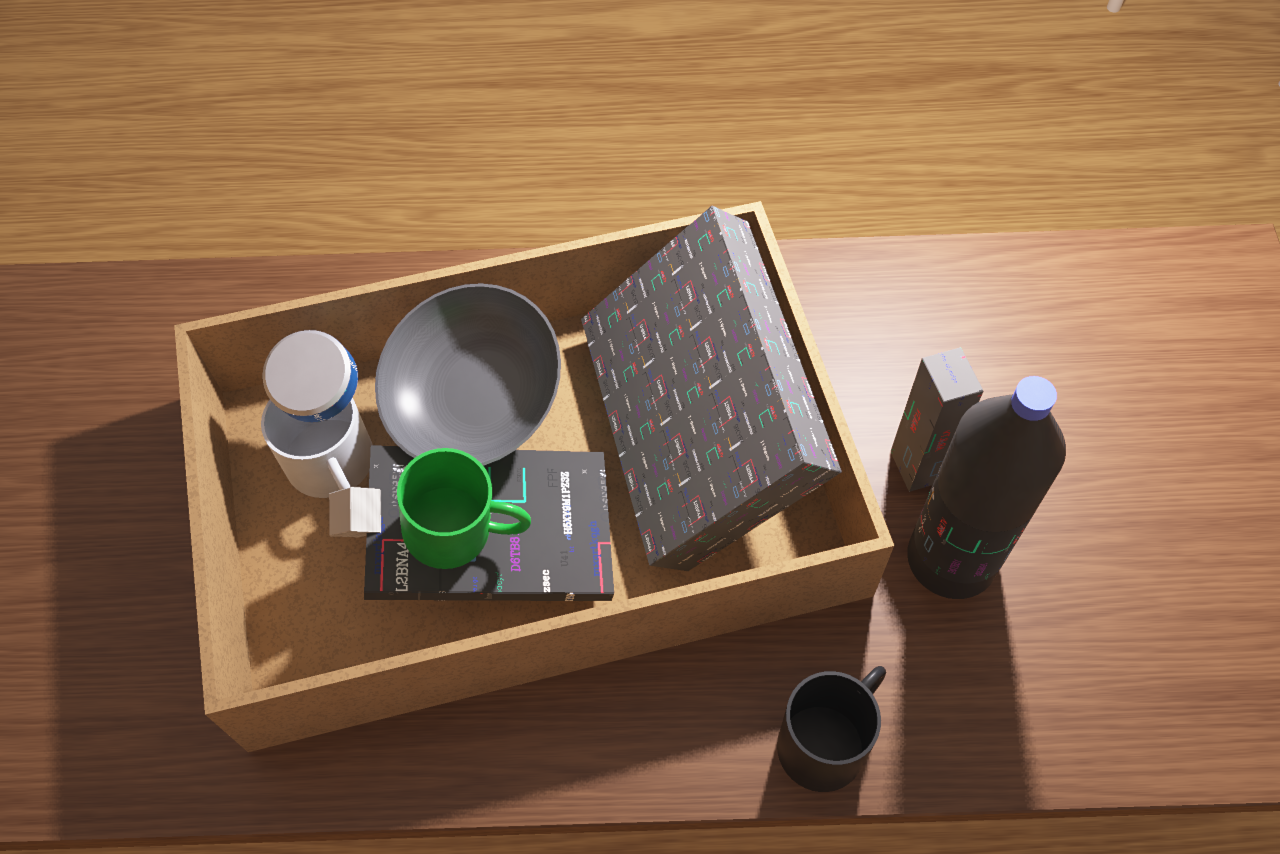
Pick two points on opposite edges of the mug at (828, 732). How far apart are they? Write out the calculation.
Real size ≈ 10.6 cm
Edge pixels: (823, 791), (834, 671)
Size in pixels = √((834 − 823)² + (791 − 671)²) = 121 px
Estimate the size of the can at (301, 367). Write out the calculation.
Real size ≈ 9.0 cm
Edge pixels: (277, 343), (343, 409)
Size in pixels = √((343 − 277)² + (409 − 343)²) = 93 px
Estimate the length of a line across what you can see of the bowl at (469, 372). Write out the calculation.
Real size ≈ 18.1 cm
Edge pixels: (379, 362), (558, 383)
Size in pixels = √((558 − 379)² + (383 − 362)²) = 180 px
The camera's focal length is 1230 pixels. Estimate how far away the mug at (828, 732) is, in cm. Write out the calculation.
Depth = focal length × real size ÷ size in pixels = 1230 × 10.6 ÷ 121 = 107.8 cm
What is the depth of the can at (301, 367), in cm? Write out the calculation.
Depth = focal length × real size ÷ size in pixels = 1230 × 9.0 ÷ 93 = 119.0 cm
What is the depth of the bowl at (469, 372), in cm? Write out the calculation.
Depth = focal length × real size ÷ size in pixels = 1230 × 18.1 ÷ 180 = 123.7 cm
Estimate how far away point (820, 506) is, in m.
1.225
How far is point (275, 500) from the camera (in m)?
1.240
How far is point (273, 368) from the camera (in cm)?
117.3
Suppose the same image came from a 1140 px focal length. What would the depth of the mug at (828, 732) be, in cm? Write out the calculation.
Depth = focal length × real size ÷ size in pixels = 1140 × 10.6 ÷ 121 = 99.9 cm
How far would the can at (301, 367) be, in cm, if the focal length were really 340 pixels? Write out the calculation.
Depth = focal length × real size ÷ size in pixels = 340 × 9.0 ÷ 93 = 32.9 cm
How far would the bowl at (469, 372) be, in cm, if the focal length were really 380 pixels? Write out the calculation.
Depth = focal length × real size ÷ size in pixels = 380 × 18.1 ÷ 180 = 38.2 cm
